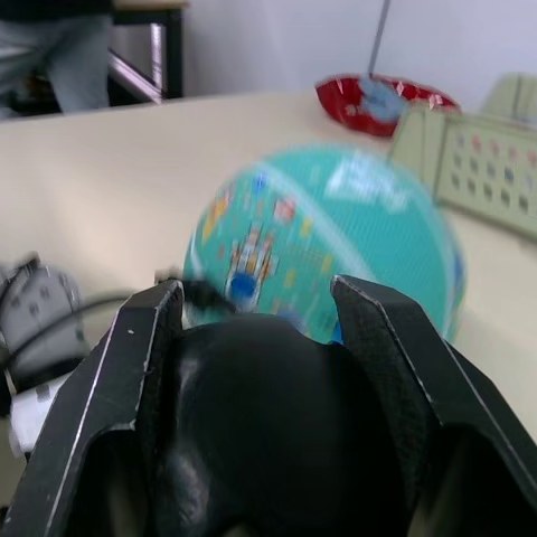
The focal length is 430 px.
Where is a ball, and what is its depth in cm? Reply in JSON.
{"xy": [312, 213], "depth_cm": 21.1}
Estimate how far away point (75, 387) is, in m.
0.063
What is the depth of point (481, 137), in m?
0.445
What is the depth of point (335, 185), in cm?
21.9
